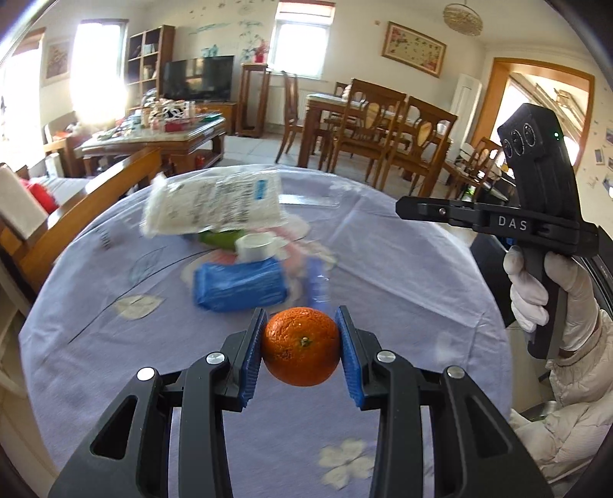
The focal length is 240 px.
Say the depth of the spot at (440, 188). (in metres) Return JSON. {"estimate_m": 2.672}
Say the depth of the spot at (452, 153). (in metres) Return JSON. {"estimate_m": 2.724}
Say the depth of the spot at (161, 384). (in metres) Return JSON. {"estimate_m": 0.063}
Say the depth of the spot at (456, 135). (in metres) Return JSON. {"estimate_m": 2.573}
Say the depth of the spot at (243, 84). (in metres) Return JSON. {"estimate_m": 2.467}
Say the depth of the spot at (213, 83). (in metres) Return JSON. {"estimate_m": 2.486}
